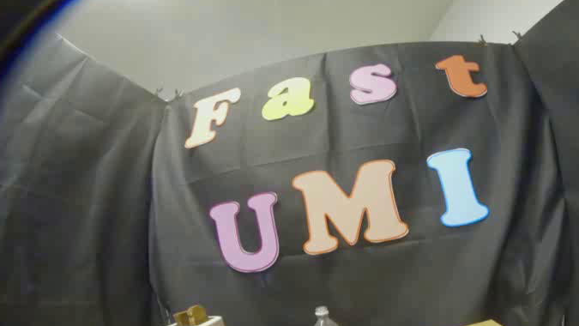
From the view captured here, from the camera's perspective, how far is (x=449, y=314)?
0.633 metres

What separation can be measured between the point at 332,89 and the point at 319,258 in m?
0.790

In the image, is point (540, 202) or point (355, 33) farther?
point (355, 33)

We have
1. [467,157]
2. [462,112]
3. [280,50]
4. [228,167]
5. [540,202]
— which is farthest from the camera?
[280,50]

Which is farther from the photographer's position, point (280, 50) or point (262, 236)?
point (280, 50)

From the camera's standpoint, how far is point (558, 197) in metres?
0.627

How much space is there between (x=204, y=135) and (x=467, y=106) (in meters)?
1.133

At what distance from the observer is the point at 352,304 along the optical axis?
803mm

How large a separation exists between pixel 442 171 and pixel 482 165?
152 millimetres

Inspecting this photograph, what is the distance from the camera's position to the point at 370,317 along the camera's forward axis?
0.759 m

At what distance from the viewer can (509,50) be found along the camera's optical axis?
3.179 ft

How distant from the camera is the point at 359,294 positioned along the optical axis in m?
0.806

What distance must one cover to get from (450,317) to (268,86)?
1320 millimetres

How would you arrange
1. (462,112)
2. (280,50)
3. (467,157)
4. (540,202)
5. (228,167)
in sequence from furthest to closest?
1. (280,50)
2. (228,167)
3. (462,112)
4. (467,157)
5. (540,202)

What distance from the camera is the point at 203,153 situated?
1236 mm

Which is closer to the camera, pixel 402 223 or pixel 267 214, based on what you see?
pixel 402 223

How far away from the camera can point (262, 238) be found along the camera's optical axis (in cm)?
99.9

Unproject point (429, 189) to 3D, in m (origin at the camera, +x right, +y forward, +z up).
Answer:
(0.473, 0.870, -0.092)

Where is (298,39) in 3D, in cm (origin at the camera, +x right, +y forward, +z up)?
(-3.5, 205.4, 113.0)

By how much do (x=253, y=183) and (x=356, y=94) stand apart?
1.886 ft

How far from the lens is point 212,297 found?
0.964m

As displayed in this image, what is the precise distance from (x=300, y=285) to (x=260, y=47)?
6.340 feet

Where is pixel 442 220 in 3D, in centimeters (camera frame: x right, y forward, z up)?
(49.4, 79.9, -20.8)
